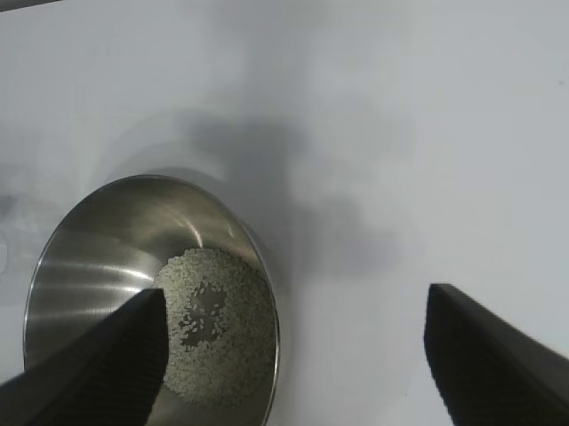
Input: how far away is the point at 73,111 from the camera in this shot
A) 876 mm
B) 235 mm
C) 1692 mm
D) 453 mm
Output: D
Input: What's the z-distance of the bowl located at 98,266 from the camera?
A) 986 mm
B) 336 mm
C) 576 mm
D) 1689 mm
Output: B
Input: the depth at the rice located at 218,337?
A) 349 mm
B) 713 mm
Output: A
Input: From where this photo was taken, how far away is the point at 72,278?
A) 671 mm
B) 324 mm
Output: B
Input: Compare the point at 463,408 with the point at 400,29: which one is closer to the camera?
A) the point at 463,408
B) the point at 400,29
Output: A
Input: Give me the range from the camera to the point at 415,409.
A) 141 mm
B) 297 mm
C) 67 mm
Output: B
Input: How far does the camera sit from the point at 396,357?
A) 623 mm
B) 307 mm
Output: B
